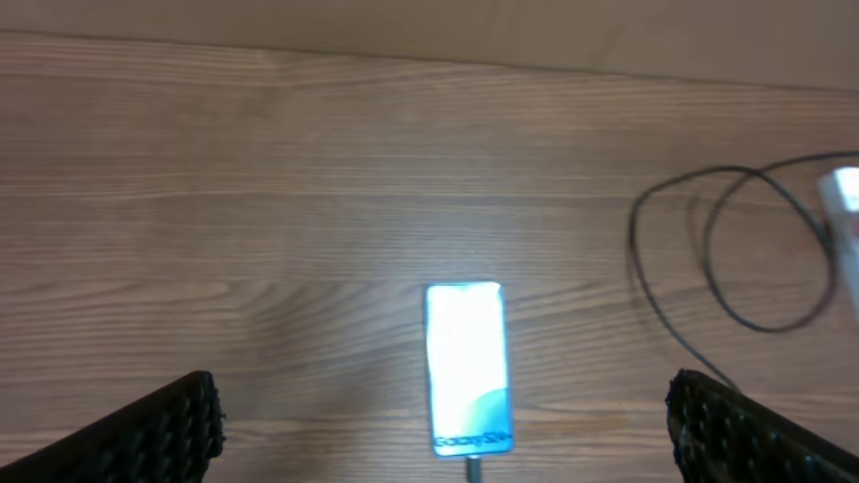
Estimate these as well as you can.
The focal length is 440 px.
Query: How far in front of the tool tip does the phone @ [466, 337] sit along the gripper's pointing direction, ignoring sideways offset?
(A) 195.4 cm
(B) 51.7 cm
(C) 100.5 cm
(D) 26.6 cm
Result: (D) 26.6 cm
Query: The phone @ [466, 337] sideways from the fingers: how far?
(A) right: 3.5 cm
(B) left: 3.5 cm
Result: (A) right: 3.5 cm
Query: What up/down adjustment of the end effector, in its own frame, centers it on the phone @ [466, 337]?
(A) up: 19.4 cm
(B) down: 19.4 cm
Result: (B) down: 19.4 cm
